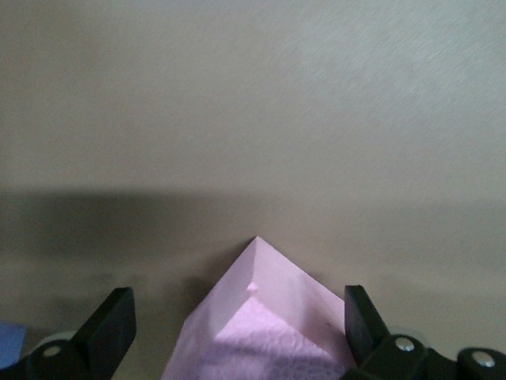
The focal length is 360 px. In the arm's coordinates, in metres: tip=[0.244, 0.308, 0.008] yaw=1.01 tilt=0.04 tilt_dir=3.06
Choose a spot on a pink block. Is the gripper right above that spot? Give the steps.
Pink block: pixel (268, 324)
Going straight down, the gripper lands at: (240, 291)
Gap right in the picture ≈ 0.012 m
Gap up in the picture ≈ 0.010 m (as if seen from straight overhead; perspective puts the point's pixel below the landing spot)
Picture right, in the arm's axes = (cos(yaw), sin(yaw)) = (cos(1.01), sin(1.01)) = (0.532, 0.847)
Picture up, in the arm's axes = (-sin(yaw), cos(yaw)) = (-0.847, 0.532)
Move = gap right * picture right + gap up * picture up = 0.012 * (0.532, 0.847) + 0.010 * (-0.847, 0.532) = (-0.002, 0.015) m
Goal = tip + move = (0.244, 0.308) + (-0.002, 0.015) = (0.242, 0.323) m
Distance to move = sqrt((-0.002)^2 + 0.015^2) = 0.015 m
Lined up (within 0.02 m)? 0.015 < 0.02, so yes
